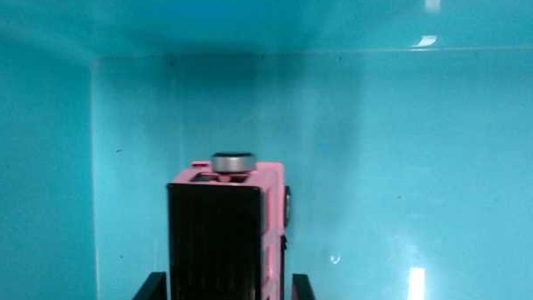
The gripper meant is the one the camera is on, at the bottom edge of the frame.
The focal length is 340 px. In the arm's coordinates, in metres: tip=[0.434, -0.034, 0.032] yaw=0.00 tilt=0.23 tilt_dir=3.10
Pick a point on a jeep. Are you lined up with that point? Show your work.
Jeep: pixel (225, 263)
Where the gripper would land: (230, 290)
Offset right in the image ≈ 0.006 m
Offset up in the image ≈ 0.024 m
Image right, in the arm's axes = (cos(yaw), sin(yaw)) = (cos(0.00), sin(0.00)) = (1.000, 0.000)
Image up, in the arm's axes = (-sin(yaw), cos(yaw)) = (0.000, 1.000)
Move = offset right * image right + offset up * image up = 0.006 * (1.000, 0.000) + 0.024 * (0.000, 1.000) = (0.006, 0.024) m
New position = tip + move = (0.434, -0.034) + (0.006, 0.024) = (0.440, -0.010) m
Length of the move = sqrt(0.006^2 + 0.024^2) = 0.025 m
Lined up (within 0.02 m)? 0.025 >= 0.02, so no
